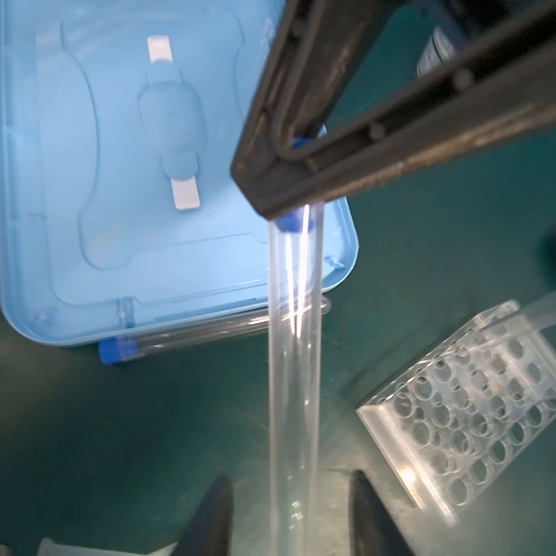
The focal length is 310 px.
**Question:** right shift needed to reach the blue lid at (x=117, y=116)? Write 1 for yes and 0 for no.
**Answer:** 0

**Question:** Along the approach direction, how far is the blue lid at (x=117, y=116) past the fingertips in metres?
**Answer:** 0.231 m.

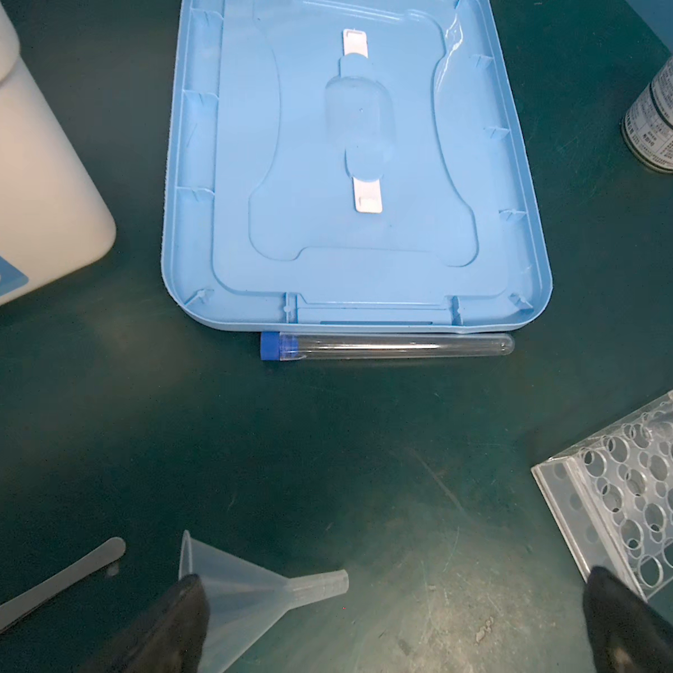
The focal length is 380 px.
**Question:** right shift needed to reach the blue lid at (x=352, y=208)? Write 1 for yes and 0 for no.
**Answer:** 0

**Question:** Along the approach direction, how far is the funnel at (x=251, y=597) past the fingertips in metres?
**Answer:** 0.058 m.

